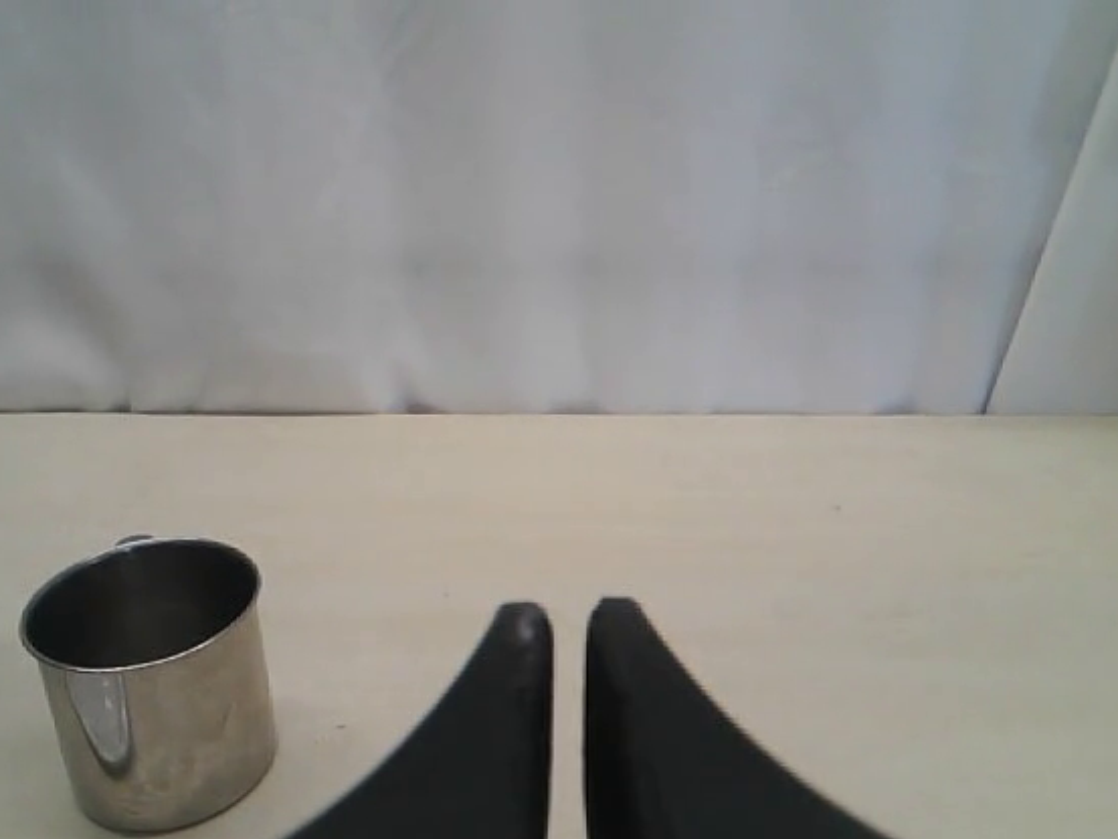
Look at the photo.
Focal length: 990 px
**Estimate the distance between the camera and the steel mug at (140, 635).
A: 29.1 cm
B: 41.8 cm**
B

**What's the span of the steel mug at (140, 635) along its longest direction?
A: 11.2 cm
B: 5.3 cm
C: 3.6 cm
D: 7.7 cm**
A

